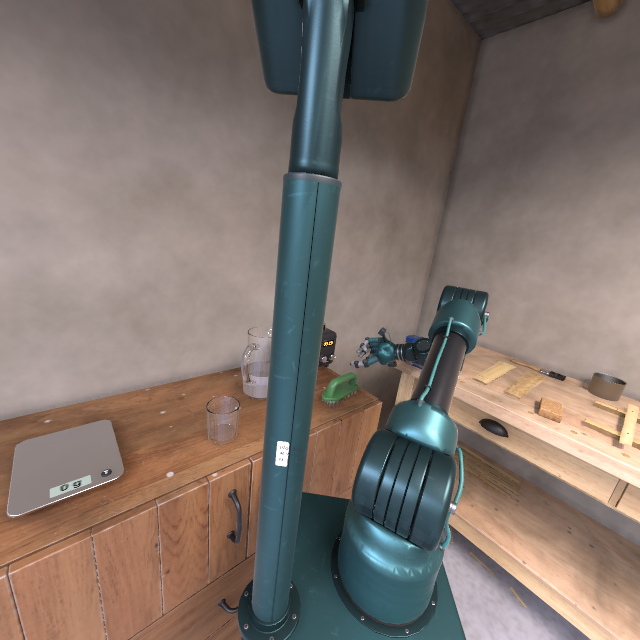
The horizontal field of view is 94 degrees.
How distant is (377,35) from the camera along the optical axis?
24.4 centimetres

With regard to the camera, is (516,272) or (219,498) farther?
(516,272)

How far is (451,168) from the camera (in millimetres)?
1668

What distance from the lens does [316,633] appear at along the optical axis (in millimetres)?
409

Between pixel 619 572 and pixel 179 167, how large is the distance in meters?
2.06

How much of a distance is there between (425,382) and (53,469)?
0.75m

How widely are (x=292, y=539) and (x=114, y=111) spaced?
0.94 metres

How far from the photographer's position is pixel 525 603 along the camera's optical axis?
1.19 meters

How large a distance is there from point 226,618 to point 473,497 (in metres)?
1.11

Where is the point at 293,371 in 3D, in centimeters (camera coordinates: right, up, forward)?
(-2.6, -5.1, 29.0)

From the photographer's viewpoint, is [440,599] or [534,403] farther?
[534,403]

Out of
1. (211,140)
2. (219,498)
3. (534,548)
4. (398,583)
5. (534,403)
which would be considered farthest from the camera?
(534,548)

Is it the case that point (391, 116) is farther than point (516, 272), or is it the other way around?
point (516, 272)

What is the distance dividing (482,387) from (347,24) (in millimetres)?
1232

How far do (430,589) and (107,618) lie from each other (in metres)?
0.61

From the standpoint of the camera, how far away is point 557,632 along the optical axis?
1.11 m

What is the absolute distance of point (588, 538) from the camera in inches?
48.46

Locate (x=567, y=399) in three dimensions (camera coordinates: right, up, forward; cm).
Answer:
(96.5, -31.0, 115.3)

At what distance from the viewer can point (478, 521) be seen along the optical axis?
124.7cm

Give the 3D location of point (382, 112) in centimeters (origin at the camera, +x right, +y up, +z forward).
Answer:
(25.8, 85.8, 122.3)

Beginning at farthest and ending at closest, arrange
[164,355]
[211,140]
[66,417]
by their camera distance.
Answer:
[164,355] > [211,140] > [66,417]

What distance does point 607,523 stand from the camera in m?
1.33

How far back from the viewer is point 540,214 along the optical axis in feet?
4.59
